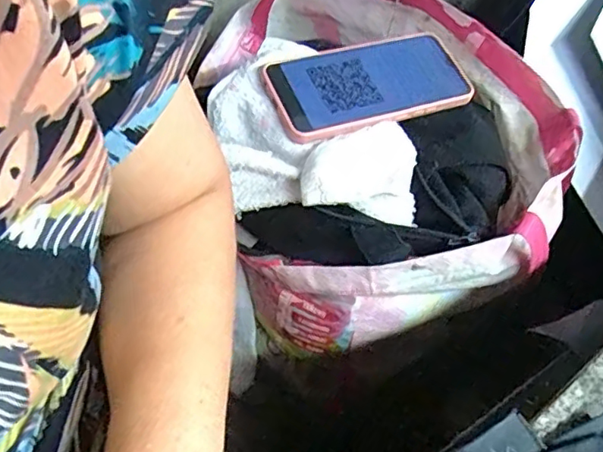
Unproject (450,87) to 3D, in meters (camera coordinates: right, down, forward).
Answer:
(0.123, -0.114, 0.466)

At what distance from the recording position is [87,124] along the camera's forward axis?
0.219m

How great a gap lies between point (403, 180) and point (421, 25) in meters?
0.211

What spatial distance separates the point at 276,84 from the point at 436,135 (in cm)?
13.1

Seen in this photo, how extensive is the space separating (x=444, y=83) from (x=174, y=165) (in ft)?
0.866

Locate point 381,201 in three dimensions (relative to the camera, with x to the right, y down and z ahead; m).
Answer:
(0.058, -0.018, 0.410)

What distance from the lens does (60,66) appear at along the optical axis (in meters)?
0.202

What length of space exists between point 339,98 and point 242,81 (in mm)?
79

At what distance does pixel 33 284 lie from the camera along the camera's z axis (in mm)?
237

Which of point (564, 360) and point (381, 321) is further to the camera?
point (381, 321)

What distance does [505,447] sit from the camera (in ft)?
0.834

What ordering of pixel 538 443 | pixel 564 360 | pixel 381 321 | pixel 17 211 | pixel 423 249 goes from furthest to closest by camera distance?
pixel 381 321
pixel 423 249
pixel 564 360
pixel 538 443
pixel 17 211

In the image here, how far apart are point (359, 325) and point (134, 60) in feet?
0.880

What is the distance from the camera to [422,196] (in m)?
0.415

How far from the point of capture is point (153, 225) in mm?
318

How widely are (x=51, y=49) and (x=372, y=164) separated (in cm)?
26.9

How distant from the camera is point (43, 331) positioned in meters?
0.248

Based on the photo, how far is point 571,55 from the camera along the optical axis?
670 mm

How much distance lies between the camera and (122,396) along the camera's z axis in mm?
275

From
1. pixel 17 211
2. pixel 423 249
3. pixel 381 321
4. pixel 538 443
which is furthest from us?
pixel 381 321

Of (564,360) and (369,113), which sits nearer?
(564,360)

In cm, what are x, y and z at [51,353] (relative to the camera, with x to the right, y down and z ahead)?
(-11.1, 5.7, 25.8)
